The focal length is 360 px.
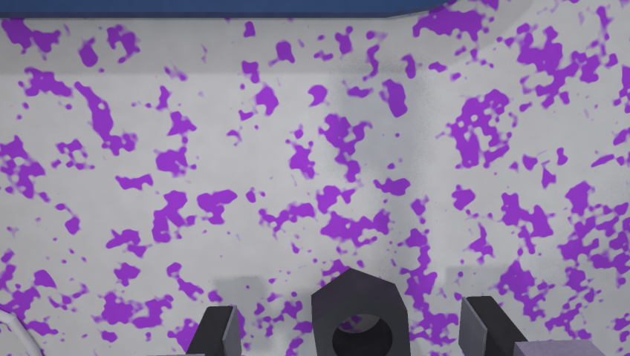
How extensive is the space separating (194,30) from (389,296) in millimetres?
130

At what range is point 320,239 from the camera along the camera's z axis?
15.7 cm

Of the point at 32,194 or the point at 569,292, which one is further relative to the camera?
the point at 569,292

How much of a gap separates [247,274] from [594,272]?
0.159m

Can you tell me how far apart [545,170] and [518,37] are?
0.184 feet

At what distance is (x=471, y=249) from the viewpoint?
0.161 meters

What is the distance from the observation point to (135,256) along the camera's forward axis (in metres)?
0.157

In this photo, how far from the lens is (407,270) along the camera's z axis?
163 mm

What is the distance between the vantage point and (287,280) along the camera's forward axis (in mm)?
162

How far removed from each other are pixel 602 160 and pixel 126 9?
194 mm

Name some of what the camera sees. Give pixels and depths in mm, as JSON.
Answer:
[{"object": "nut", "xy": [355, 300], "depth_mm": 142}]

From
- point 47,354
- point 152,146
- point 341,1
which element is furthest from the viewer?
point 47,354

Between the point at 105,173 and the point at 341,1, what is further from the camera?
the point at 105,173

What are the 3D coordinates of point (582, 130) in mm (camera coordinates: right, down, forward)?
(111, -19, 149)

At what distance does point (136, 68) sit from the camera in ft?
0.450

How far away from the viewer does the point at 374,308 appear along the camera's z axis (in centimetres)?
14.4

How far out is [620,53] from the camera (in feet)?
0.465

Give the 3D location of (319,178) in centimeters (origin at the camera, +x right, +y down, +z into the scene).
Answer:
(0.2, 0.0, 15.0)
